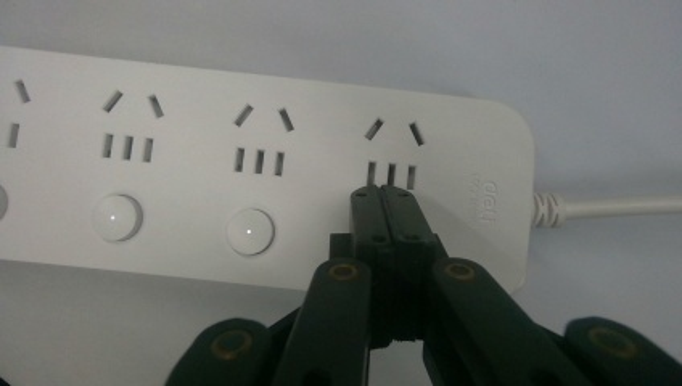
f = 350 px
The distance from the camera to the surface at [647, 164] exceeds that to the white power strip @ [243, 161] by 0.034 m.
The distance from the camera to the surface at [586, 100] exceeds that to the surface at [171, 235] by 0.037 m.
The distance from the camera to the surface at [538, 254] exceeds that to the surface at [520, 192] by 0.030 m.
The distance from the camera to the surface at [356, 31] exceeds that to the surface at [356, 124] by 0.034 m.
